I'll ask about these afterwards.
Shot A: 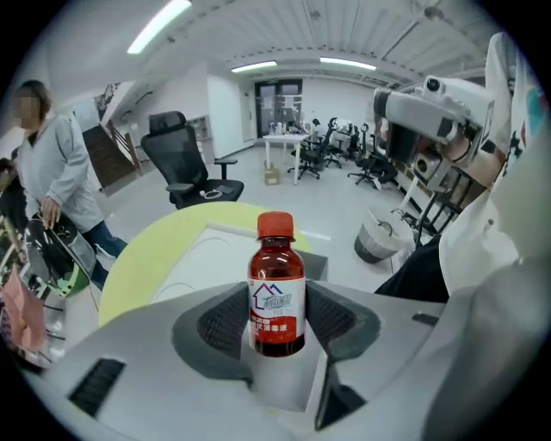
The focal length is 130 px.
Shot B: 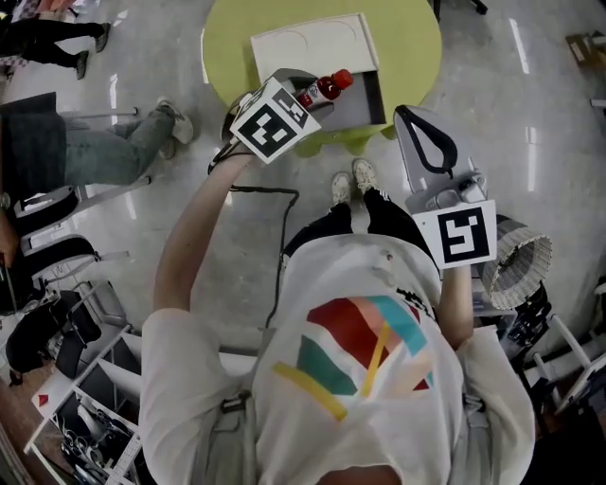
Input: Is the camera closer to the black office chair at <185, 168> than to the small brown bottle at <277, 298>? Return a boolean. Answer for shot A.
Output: False
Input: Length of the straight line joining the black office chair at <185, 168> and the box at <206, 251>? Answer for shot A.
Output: 1.07m
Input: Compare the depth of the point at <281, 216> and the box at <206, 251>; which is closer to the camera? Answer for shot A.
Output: The point at <281, 216>
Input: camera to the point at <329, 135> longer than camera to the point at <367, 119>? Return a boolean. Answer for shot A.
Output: False
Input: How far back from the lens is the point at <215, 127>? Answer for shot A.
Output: 2.87m
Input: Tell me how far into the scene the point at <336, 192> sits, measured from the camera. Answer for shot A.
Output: 1.93m
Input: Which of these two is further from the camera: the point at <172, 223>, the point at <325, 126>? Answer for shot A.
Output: The point at <325, 126>
